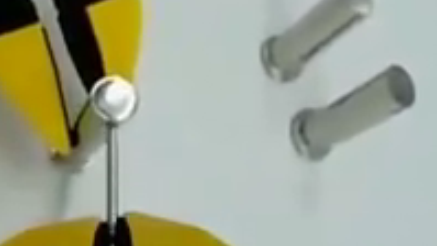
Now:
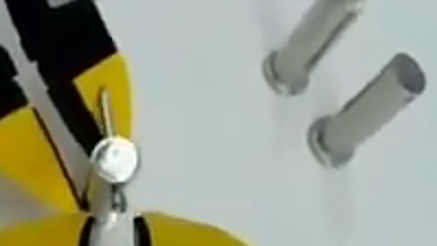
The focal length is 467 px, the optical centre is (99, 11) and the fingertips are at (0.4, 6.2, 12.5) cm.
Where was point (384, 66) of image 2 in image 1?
[378, 73]
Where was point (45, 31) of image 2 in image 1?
out of view
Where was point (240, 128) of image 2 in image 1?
[230, 103]
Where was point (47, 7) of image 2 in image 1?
out of view
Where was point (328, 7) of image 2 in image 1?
[336, 5]
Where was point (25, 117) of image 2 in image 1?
[33, 35]
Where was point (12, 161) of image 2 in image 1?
[11, 81]
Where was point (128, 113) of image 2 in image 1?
[134, 54]
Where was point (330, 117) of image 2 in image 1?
[315, 111]
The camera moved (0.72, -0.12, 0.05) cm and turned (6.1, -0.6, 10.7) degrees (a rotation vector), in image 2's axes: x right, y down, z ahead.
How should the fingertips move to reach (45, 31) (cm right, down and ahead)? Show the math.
Same point in image 1: out of view, so can't triangulate
Depth ≈ 15.0 cm
Right of the camera = (x − centre x) × depth ÷ focal length = (45 − 99) × 15.0 ÷ 467 = -1.7 cm
Down from the camera = (y − centre y) × depth ÷ focal length = (31 − 11) × 15.0 ÷ 467 = 0.6 cm
From the fingertips = (right, down, depth) − fingertips = (-1.7, 0.6, 15.0) − (0.4, 6.2, 12.5) = (-2.1, -5.6, 2.5) cm
Between the fingers? no
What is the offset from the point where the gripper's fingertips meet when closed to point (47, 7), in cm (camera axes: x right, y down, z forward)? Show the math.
Same point in image 1: out of view, so can't triangulate
Depth ≈ 14.8 cm
Right of the camera = (x − centre x) × depth ÷ focal length = (47 − 99) × 14.8 ÷ 467 = -1.6 cm
Down from the camera = (y − centre y) × depth ÷ focal length = (7 − 11) × 14.8 ÷ 467 = -0.1 cm
From the fingertips = (right, down, depth) − fingertips = (-1.6, -0.1, 14.8) − (0.4, 6.2, 12.5) = (-2.0, -6.3, 2.3) cm
Between the fingers? no
